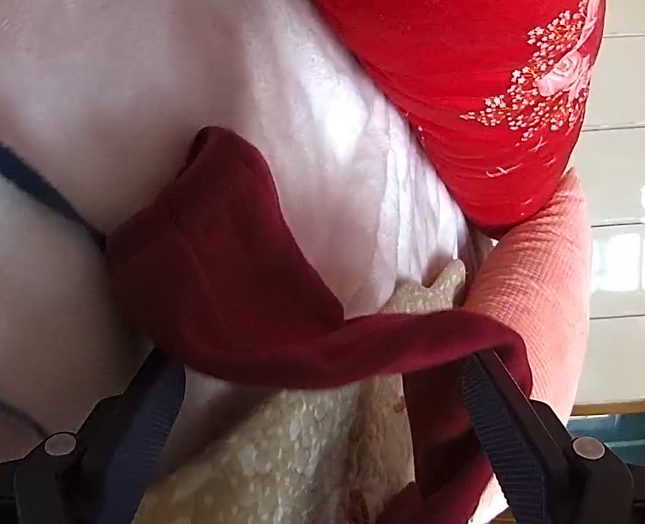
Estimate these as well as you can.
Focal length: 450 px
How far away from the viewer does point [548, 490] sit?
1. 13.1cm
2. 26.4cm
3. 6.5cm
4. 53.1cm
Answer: 3
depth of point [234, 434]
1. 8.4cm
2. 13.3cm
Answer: 2
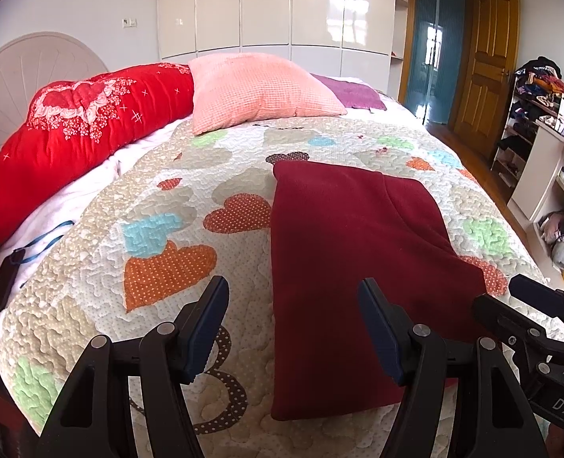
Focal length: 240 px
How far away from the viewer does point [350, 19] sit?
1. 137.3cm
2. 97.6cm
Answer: 1
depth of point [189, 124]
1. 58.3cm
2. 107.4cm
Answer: 1
